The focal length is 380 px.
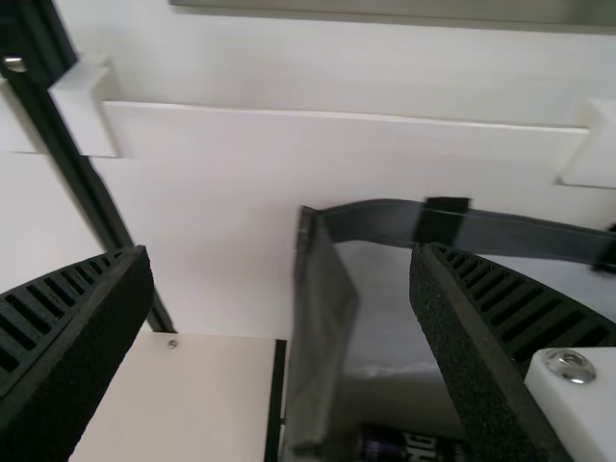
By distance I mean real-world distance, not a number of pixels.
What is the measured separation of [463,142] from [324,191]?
0.412 ft

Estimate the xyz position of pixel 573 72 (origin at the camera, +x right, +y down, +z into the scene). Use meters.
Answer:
(0.311, -0.186, 0.440)

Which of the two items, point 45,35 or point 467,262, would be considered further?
point 45,35

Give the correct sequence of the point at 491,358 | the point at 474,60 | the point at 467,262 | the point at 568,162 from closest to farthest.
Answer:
1. the point at 491,358
2. the point at 467,262
3. the point at 568,162
4. the point at 474,60

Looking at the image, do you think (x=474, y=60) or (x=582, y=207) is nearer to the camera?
(x=582, y=207)

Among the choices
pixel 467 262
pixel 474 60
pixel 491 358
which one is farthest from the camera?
pixel 474 60

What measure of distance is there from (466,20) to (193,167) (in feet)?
1.080

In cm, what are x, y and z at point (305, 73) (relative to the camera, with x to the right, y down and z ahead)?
(-0.4, -19.0, 45.7)

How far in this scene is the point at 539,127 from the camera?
29.2cm

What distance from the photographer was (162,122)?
1.012 feet

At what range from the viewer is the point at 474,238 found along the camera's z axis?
228mm

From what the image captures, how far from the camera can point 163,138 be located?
1.049 ft

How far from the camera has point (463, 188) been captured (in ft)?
1.114

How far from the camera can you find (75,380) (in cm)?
7.3

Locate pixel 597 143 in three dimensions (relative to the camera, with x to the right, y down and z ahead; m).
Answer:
(0.220, -0.066, 0.285)

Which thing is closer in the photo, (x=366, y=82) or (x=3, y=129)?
(x=3, y=129)

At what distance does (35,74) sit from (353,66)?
1.043 feet

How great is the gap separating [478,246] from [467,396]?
173 mm

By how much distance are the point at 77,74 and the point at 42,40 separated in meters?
0.030

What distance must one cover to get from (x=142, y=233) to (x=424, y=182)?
302mm

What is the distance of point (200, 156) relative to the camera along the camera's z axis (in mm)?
333

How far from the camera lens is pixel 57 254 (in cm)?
45.8

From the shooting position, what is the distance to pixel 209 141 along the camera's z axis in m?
0.320
